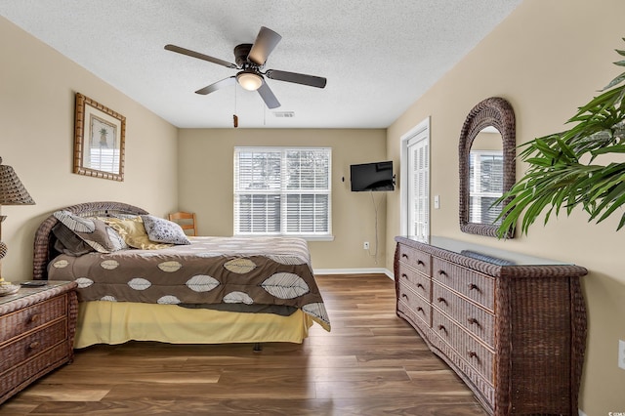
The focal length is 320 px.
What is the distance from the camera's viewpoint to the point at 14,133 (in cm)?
229

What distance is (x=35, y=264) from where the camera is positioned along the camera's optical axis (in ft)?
8.06

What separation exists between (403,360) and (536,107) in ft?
6.30

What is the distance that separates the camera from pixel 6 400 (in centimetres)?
183

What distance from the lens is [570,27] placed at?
5.59 feet

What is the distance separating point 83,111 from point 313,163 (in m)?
3.14

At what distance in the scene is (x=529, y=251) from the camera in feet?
6.50

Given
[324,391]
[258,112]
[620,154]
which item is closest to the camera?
[620,154]

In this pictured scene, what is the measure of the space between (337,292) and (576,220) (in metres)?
2.87

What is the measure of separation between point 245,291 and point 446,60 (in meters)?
2.64

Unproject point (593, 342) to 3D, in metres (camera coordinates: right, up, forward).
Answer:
(1.38, -0.66, 1.55)

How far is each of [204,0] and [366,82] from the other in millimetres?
1797

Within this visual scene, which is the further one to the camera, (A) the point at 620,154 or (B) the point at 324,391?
(B) the point at 324,391

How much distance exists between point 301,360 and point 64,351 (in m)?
1.68

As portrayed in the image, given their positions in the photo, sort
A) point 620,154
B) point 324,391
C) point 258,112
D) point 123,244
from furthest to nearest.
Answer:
point 258,112 → point 123,244 → point 324,391 → point 620,154

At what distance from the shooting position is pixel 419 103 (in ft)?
12.6

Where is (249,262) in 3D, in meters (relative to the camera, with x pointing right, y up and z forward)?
(-0.49, -0.42, 2.45)

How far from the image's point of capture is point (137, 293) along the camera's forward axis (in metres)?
2.41

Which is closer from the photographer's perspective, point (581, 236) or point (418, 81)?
point (581, 236)

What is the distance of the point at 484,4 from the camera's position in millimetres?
2066

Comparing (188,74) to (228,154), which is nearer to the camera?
(188,74)

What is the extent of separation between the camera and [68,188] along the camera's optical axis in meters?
2.83

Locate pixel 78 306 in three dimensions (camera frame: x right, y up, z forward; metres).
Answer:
(-1.80, -0.76, 2.43)
